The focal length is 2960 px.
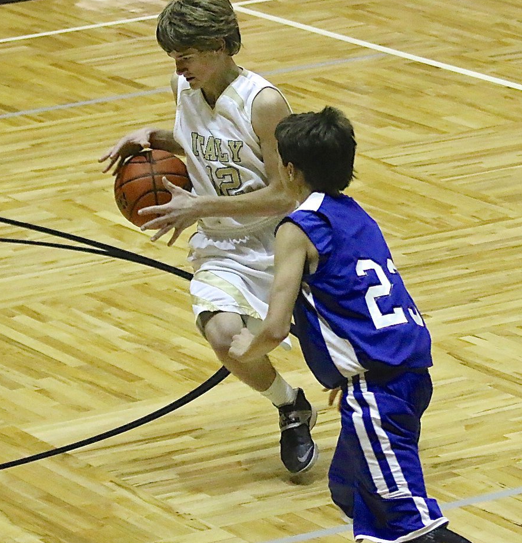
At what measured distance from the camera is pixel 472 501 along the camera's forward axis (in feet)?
24.2

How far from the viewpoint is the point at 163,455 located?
26.6ft

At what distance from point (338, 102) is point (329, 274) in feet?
27.4

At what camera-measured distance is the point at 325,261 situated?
6.16m

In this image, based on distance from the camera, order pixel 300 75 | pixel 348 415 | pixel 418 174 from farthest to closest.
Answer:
pixel 300 75
pixel 418 174
pixel 348 415

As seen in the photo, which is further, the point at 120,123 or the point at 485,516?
the point at 120,123

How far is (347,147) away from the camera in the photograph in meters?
6.23

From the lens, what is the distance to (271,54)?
53.6 feet

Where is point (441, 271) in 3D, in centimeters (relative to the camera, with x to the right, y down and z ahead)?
(64, 0, 1053)

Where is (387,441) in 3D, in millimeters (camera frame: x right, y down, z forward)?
(257, 347, 6033)

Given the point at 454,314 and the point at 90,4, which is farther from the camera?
the point at 90,4

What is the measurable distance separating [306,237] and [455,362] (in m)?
2.96

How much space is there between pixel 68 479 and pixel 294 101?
6.80 m

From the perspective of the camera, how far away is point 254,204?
24.2 ft

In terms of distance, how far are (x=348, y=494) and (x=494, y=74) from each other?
9.10 metres

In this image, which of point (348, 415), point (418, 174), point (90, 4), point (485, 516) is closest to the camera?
point (348, 415)

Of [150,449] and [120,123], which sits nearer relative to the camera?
[150,449]

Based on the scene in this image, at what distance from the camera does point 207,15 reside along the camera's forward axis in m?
7.19

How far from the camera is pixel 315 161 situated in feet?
20.4

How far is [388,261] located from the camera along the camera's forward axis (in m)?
6.34

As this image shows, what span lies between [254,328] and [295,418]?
296 millimetres

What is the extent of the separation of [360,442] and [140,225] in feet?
6.55

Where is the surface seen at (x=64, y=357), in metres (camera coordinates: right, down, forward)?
(-0.62, 0.27, 9.41)
